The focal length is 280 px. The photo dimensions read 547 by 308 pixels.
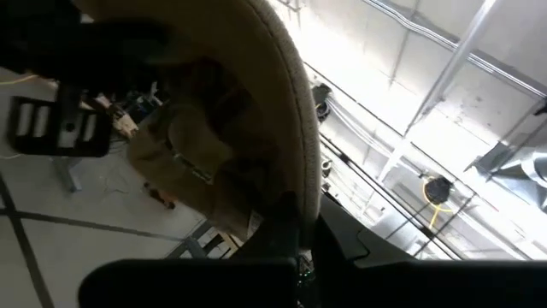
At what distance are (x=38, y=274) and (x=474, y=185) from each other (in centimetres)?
405.2

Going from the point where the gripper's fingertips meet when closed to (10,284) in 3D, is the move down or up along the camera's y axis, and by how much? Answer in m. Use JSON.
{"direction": "down", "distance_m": 0.708}

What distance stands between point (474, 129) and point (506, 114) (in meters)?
0.377

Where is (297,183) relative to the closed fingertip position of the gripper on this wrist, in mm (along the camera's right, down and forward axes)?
(-3, -10, -20)

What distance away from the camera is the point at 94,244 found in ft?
7.877

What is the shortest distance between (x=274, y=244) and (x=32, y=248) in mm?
2493

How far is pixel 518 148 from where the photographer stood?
8.247 feet

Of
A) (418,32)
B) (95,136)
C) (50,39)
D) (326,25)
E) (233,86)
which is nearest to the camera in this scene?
(233,86)

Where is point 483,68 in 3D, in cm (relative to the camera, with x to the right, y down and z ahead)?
(178.3, -75.1, 232.8)

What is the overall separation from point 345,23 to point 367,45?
370mm

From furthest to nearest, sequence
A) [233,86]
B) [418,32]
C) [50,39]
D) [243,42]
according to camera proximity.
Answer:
[418,32] → [50,39] → [233,86] → [243,42]

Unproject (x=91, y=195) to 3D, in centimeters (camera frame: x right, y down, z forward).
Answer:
(-197.7, 42.5, 294.9)

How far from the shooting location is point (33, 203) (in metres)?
2.174

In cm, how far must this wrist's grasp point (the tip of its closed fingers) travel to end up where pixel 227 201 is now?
4.9

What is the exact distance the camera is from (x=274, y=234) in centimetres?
6.9

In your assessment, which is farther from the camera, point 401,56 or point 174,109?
point 401,56

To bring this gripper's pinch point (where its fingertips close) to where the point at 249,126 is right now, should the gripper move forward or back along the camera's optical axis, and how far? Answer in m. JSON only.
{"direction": "forward", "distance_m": 0.025}

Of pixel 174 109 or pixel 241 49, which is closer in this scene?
pixel 241 49

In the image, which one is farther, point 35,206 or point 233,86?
point 35,206

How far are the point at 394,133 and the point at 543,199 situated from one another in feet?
5.494

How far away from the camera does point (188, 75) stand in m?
0.147

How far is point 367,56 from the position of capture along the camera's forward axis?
10.806 feet

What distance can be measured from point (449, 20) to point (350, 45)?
1.241m

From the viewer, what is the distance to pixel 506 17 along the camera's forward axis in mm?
1971

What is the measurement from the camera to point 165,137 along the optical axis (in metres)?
0.155

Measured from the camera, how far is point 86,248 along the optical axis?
2.275 meters

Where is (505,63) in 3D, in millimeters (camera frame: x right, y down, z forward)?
(1838, -734, 2170)
